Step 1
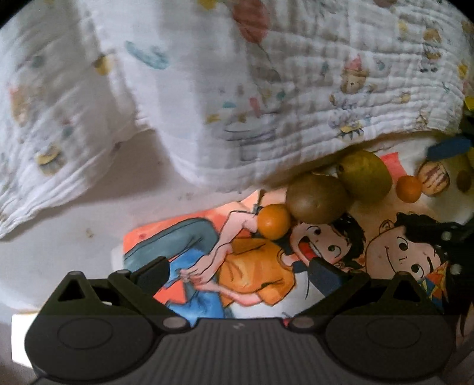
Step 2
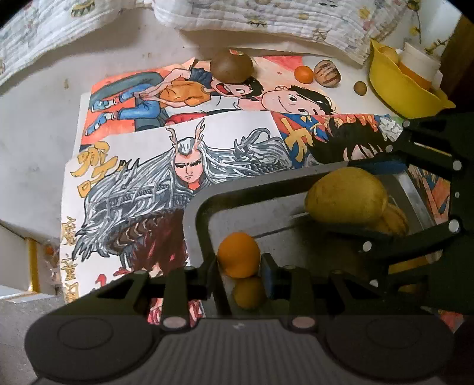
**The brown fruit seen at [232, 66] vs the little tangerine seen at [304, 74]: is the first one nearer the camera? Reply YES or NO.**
YES

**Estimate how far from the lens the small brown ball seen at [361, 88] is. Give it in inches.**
13 in

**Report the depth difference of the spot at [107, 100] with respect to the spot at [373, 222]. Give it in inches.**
4 in

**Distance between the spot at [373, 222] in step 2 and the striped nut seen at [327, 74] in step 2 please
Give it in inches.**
11 in

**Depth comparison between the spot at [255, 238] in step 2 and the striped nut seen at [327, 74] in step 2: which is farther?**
the striped nut seen at [327, 74] in step 2

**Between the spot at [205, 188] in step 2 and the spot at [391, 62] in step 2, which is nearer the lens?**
the spot at [205, 188] in step 2

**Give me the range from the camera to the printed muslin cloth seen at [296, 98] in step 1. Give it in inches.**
5 in

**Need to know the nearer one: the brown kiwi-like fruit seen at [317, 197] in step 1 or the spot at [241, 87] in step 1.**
the spot at [241, 87] in step 1

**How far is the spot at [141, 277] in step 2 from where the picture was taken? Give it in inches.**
4 in

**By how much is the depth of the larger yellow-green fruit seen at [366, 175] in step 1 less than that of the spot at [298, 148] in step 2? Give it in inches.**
2 in

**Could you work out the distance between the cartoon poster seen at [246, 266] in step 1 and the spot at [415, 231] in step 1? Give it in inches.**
8 in

